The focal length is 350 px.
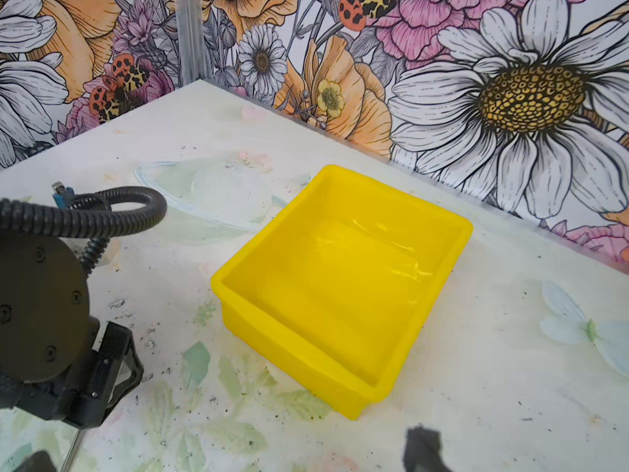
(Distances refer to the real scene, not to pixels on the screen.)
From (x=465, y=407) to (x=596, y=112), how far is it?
35.6 centimetres

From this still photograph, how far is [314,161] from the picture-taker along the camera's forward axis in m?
0.63

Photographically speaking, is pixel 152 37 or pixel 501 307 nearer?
pixel 501 307

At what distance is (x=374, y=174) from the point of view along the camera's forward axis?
23.77 inches

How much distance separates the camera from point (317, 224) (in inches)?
19.50

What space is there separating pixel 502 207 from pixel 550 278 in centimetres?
14.0

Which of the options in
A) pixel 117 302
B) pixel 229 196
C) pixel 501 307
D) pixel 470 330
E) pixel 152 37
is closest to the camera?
pixel 117 302

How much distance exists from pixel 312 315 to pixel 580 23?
0.41 meters

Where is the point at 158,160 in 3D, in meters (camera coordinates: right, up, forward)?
(-0.271, 0.124, 0.578)

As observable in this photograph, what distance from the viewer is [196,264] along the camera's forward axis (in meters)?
0.43

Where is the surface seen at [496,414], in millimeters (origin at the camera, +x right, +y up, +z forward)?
(165, -159, 371)

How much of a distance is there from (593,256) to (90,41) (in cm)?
87.1

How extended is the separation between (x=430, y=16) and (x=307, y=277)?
14.64 inches

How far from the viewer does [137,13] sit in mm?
681

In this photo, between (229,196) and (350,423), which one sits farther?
(229,196)

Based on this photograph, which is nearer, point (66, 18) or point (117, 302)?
point (117, 302)

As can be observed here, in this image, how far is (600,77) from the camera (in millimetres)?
488

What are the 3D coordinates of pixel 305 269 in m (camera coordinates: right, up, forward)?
(-0.015, -0.041, 0.450)

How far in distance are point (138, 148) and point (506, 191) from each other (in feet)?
1.95

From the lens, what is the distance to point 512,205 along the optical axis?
60.6cm

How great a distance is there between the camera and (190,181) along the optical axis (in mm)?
550

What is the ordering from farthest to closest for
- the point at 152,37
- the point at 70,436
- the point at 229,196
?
the point at 152,37 → the point at 229,196 → the point at 70,436

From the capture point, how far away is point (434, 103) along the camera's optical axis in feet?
1.96
